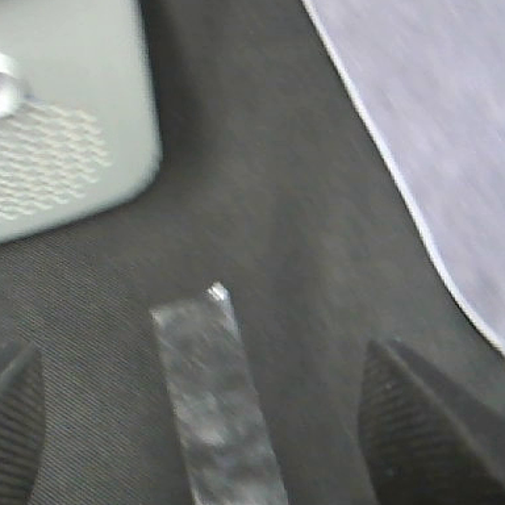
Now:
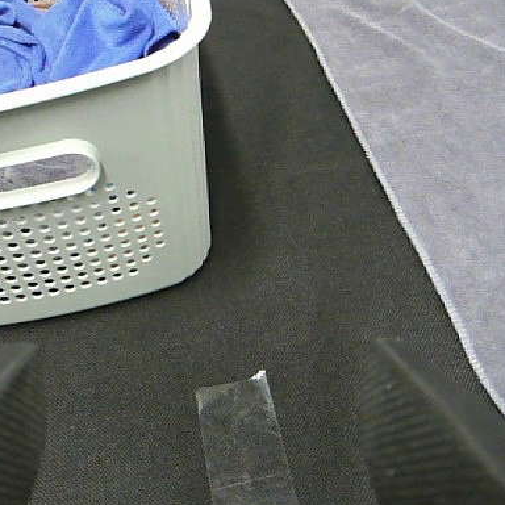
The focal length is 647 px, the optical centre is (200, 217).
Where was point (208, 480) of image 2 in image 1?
[171, 403]
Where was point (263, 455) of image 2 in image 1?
[227, 375]
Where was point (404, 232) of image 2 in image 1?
[362, 123]
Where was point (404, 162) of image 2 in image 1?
[363, 44]
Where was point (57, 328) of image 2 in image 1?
out of view
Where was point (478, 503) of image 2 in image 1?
on the gripper
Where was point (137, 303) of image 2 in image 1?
[82, 221]
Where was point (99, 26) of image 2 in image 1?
out of view
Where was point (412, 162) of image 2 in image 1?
[371, 44]
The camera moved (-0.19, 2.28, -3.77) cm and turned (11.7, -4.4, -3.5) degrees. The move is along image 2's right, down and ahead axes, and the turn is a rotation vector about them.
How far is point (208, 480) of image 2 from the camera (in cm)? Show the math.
Same point in image 1: (171, 403)
Lens distortion: small
Corrected for the turn = (171, 403) rotated by (-11.7, 4.4, 3.5) degrees = (204, 556)
Shift in y = 556 − 480 = 76 px
Pixels from centre = 556 − 217 = 339 px
Depth = (focal length × move down − pixels from centre × move ahead) ÷ shift = (647 × 2.28 − 339 × (-3.77)) ÷ 76 = (1475.16 − (-1278.03)) ÷ 76 = 2753.19 ÷ 76 = 36.2 cm
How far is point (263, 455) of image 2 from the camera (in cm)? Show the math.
Same point in image 1: (227, 375)
Lens distortion: small
Corrected for the turn = (227, 375) rotated by (-11.7, 4.4, 3.5) degrees = (266, 529)
Shift in y = 529 − 455 = 74 px
Pixels from centre = 529 − 217 = 312 px
Depth = (focal length × move down − pixels from centre × move ahead) ÷ shift = (647 × 2.28 − 312 × (-3.77)) ÷ 74 = (1475.16 − (-1176.24)) ÷ 74 = 2651.4 ÷ 74 = 35.8 cm
